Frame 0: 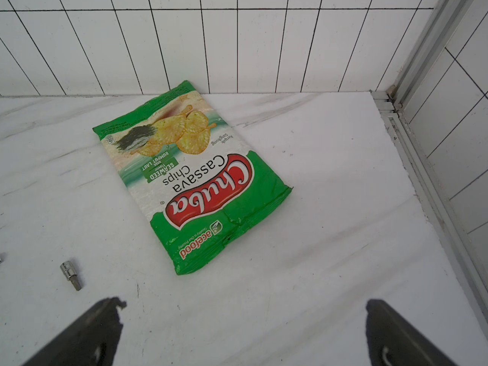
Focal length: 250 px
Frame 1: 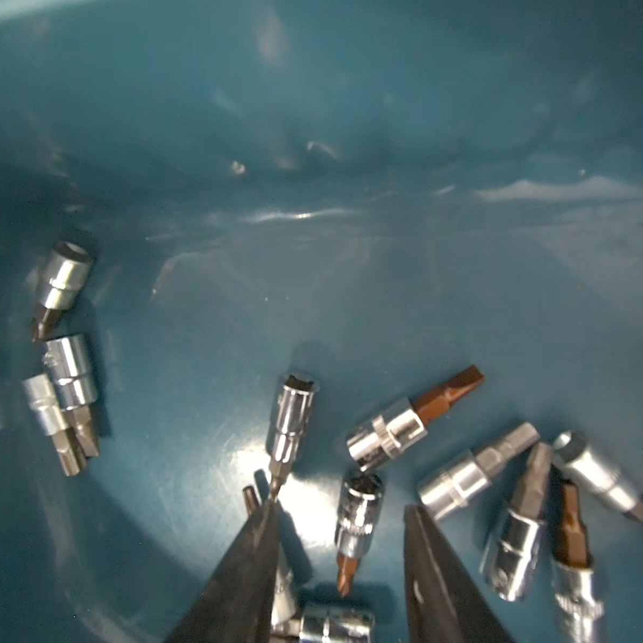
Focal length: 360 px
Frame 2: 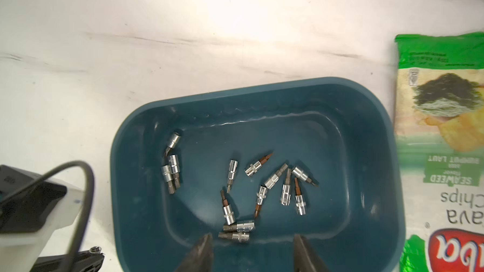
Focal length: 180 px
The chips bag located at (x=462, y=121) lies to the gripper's right.
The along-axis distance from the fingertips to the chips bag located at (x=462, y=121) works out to 11.2 centimetres.
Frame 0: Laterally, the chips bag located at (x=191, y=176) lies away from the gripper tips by 7.8 centimetres left.
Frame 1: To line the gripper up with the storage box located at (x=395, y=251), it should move 1.3 centimetres right and 6.1 centimetres up.
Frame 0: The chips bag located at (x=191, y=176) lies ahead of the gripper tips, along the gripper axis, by 26.1 centimetres.
